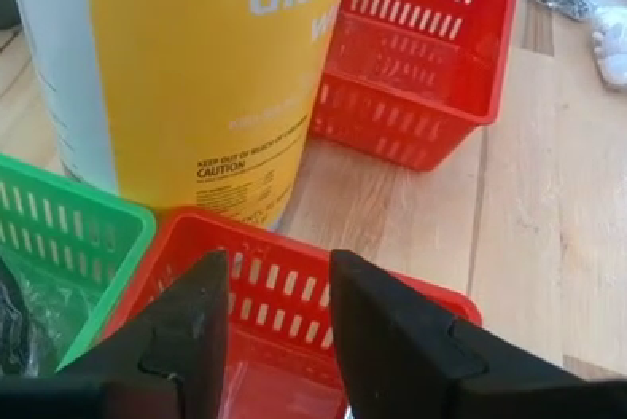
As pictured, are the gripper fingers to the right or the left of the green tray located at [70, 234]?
Right
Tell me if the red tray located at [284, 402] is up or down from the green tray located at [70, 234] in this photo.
Down
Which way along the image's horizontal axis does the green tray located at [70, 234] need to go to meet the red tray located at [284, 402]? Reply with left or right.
Right
